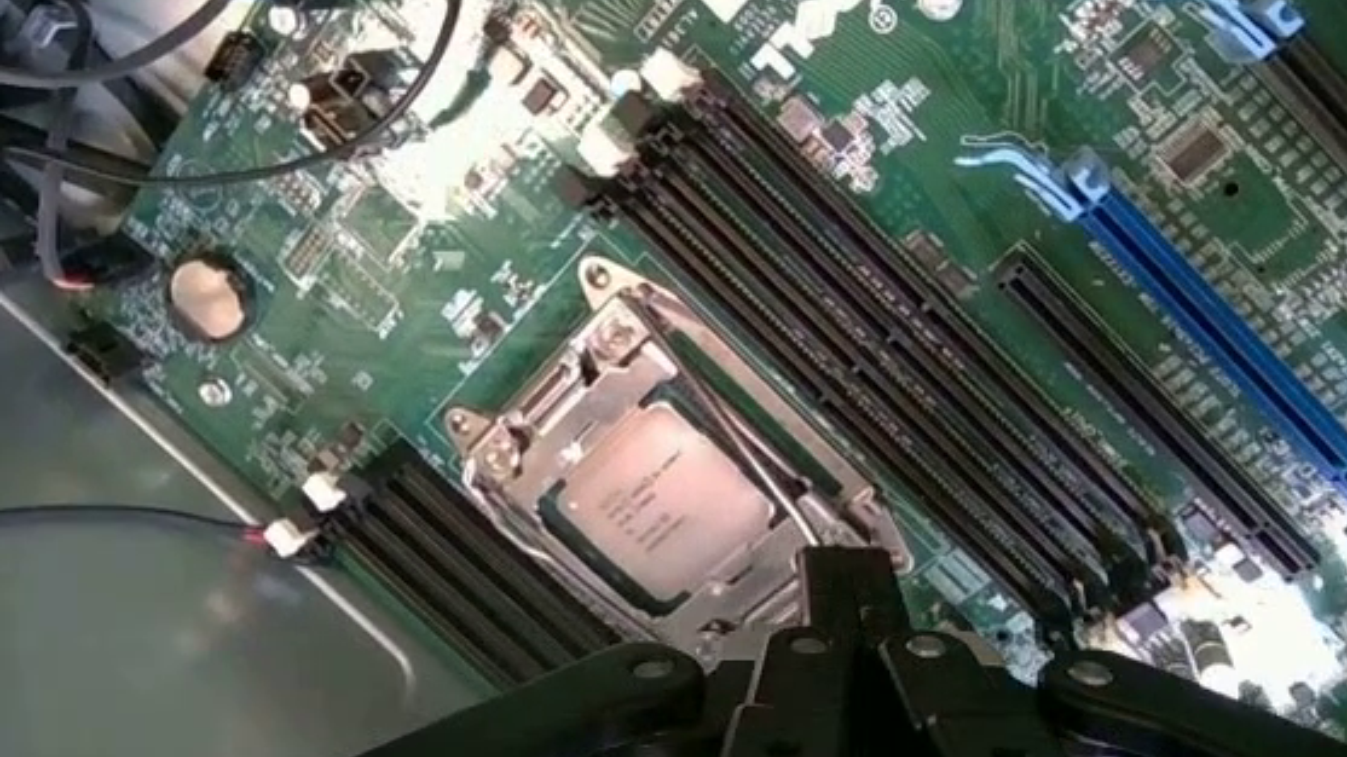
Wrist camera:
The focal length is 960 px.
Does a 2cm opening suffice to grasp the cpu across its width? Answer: No.
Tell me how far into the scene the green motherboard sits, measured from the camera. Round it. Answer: 19cm.
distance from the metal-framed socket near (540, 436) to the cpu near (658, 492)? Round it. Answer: 3cm.
